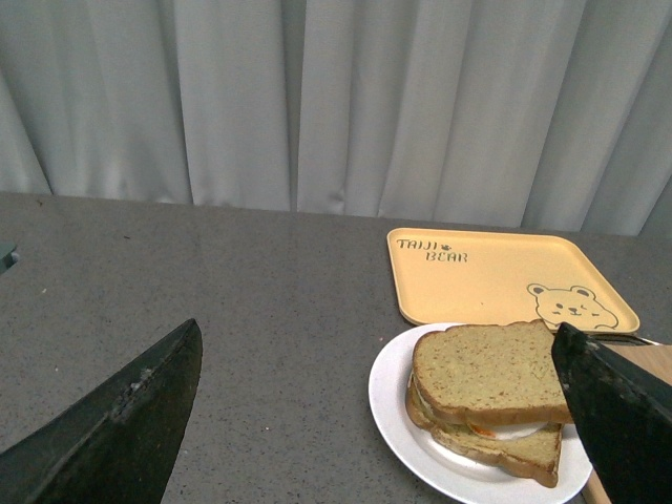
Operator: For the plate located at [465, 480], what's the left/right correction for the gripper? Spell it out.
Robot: Right by four inches
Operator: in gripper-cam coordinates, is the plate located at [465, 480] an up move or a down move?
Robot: Down
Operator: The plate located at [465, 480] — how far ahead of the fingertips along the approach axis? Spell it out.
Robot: Five inches
